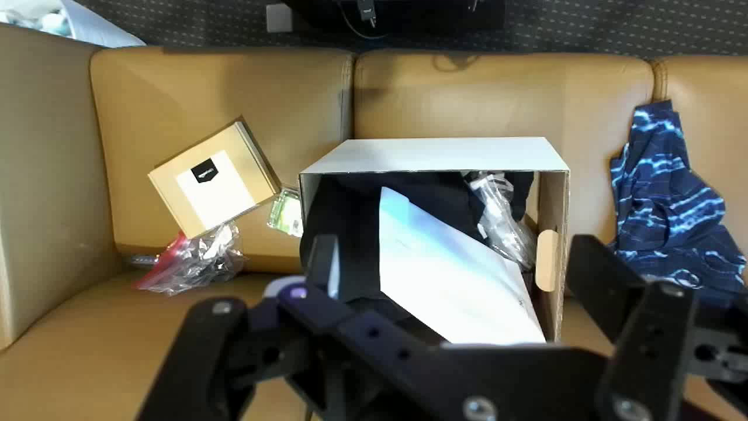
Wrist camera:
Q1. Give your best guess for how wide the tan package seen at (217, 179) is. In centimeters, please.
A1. It's about 16.6 cm across.

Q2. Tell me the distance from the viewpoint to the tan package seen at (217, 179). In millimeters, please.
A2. Depth: 893 mm.

